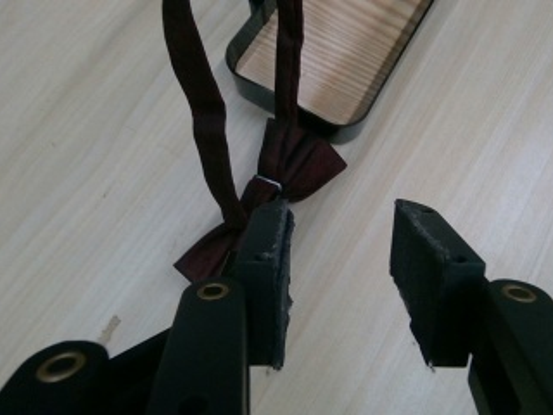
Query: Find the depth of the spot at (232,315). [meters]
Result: 0.065 m.
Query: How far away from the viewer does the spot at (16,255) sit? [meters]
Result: 0.251 m.
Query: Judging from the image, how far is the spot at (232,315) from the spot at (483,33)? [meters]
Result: 0.293 m.
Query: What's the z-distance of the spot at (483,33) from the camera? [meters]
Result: 0.262 m.
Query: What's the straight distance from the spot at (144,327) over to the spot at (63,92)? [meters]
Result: 0.173 m.
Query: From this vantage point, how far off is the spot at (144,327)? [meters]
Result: 0.234 m.
